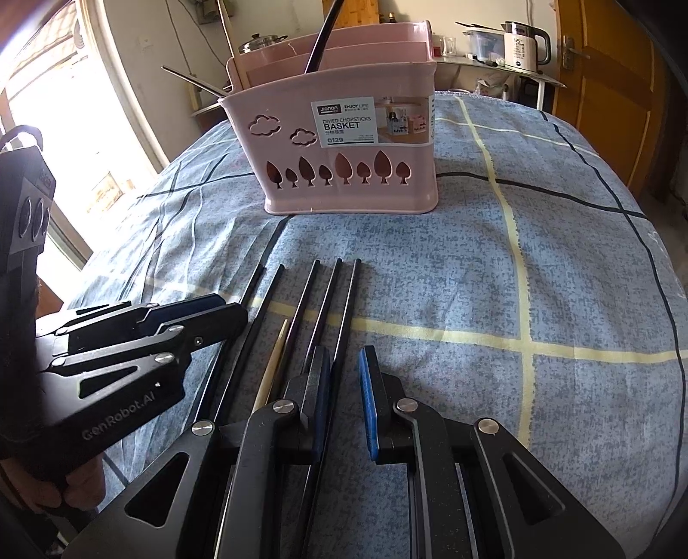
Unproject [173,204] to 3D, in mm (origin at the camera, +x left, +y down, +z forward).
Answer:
(217, -109, 278)

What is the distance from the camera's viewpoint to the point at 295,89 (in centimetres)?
12.4

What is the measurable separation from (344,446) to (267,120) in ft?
0.64

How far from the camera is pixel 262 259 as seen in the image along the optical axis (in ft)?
0.59

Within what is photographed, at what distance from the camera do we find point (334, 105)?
131mm

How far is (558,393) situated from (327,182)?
7.92 inches

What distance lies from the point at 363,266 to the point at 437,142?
0.19 metres

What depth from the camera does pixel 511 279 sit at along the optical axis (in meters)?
0.13

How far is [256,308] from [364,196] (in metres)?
0.11

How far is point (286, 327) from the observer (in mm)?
144

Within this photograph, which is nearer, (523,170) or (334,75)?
(334,75)

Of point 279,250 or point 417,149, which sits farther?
point 279,250

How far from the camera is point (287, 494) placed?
9.3cm

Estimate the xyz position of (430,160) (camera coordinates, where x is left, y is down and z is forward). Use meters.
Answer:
(-0.060, -0.087, 0.157)

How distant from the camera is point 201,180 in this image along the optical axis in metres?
0.30

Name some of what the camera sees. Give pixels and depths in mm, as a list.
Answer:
- black chopsticks [302, 304]: 151 mm
- worktop [558, 267]: 127 mm

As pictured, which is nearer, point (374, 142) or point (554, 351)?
point (554, 351)

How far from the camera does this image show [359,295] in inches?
5.87
